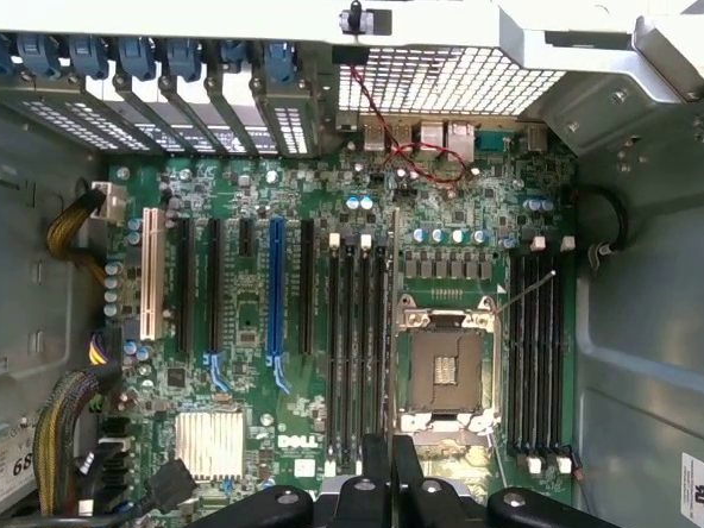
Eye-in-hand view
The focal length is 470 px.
depth from camera for point 289,100
(A) 15 cm (B) 22 cm (C) 11 cm
(B)
the depth at point 16,322?
(A) 10 cm (B) 16 cm (C) 24 cm
(C)
Could you estimate how far point 584,100 is from the camera?
(A) 24 cm (B) 37 cm (C) 57 cm
(A)
Any idea how far point 624,195 is from point 538,503?
(A) 24 cm (B) 116 cm (C) 41 cm (D) 69 cm
(A)
Estimate depth: point 538,503.
(A) 5 cm (B) 16 cm (C) 27 cm (D) 9 cm
(D)
